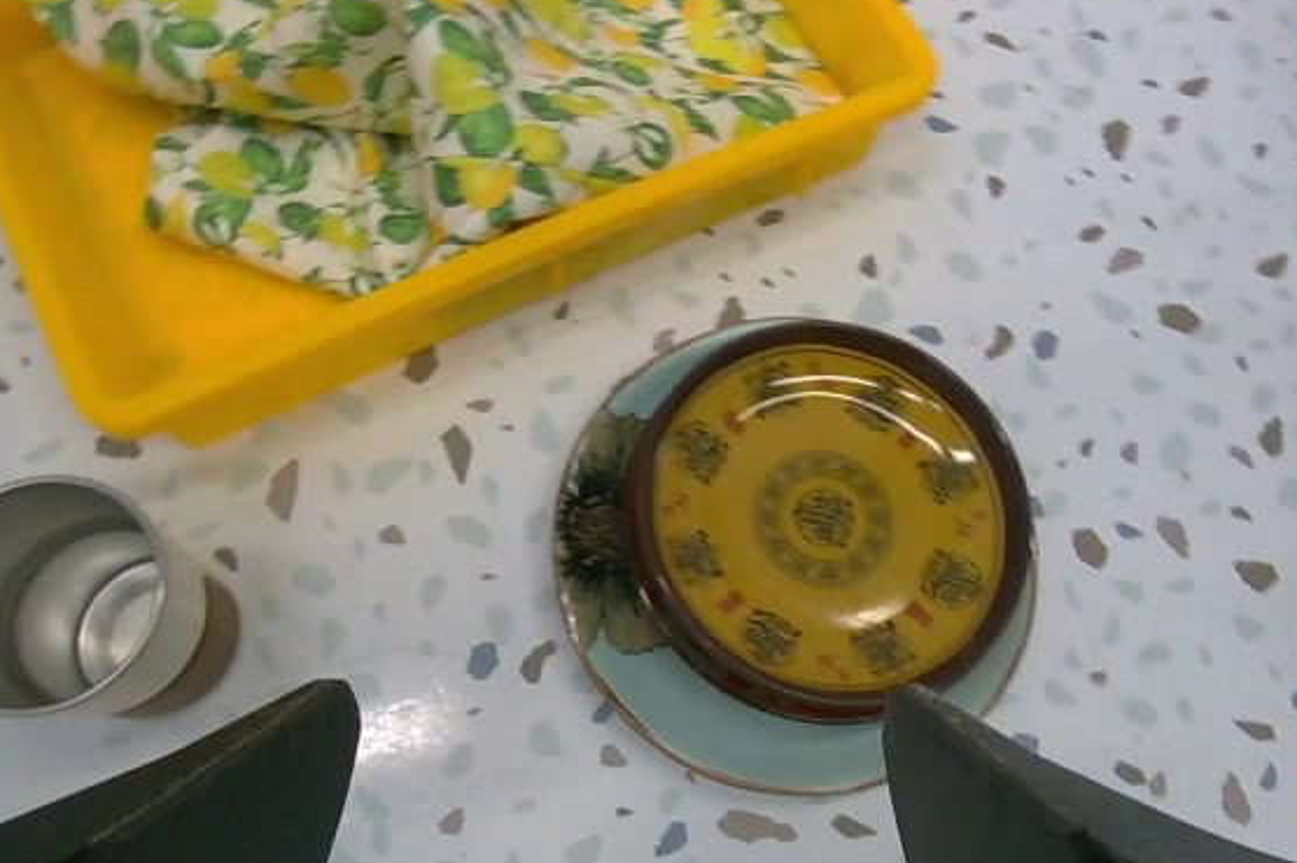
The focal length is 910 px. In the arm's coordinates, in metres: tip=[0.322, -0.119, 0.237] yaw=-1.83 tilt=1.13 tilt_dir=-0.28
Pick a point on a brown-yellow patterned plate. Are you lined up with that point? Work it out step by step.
Brown-yellow patterned plate: pixel (831, 518)
Where the gripper would land if lowered vertically: (615, 771)
Offset right in the picture: about 0.081 m
Offset up in the picture: about 0.092 m
Picture right, in the arm's axes = (cos(yaw), sin(yaw)) = (cos(-1.83), sin(-1.83)) = (-0.256, -0.967)
Picture up, in the arm's axes = (-sin(yaw), cos(yaw)) = (0.967, -0.256)
Move = offset right * picture right + offset up * picture up = 0.081 * (-0.256, -0.967) + 0.092 * (0.967, -0.256) = (0.068, -0.102) m
Target = tip + move = (0.322, -0.119) + (0.068, -0.102) = (0.390, -0.221) m
Distance to move = sqrt(0.068^2 + (-0.102)^2) = 0.123 m
Lined up (within 0.02 m)? 0.123 >= 0.02, so no
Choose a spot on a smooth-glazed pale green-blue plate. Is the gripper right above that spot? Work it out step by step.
Smooth-glazed pale green-blue plate: pixel (742, 747)
Where the gripper would land if lowered vertically: (615, 771)
Offset right in the picture: about 0.049 m
Offset up in the picture: about 0.008 m
Picture right, in the arm's axes = (cos(yaw), sin(yaw)) = (cos(-1.83), sin(-1.83)) = (-0.256, -0.967)
Picture up, in the arm's axes = (-sin(yaw), cos(yaw)) = (0.967, -0.256)
Move = offset right * picture right + offset up * picture up = 0.049 * (-0.256, -0.967) + 0.008 * (0.967, -0.256) = (-0.005, -0.049) m
Target = tip + move = (0.322, -0.119) + (-0.005, -0.049) = (0.317, -0.168) m
Distance to move = sqrt((-0.005)^2 + (-0.049)^2) = 0.049 m
Lined up (within 0.02 m)? 0.049 >= 0.02, so no
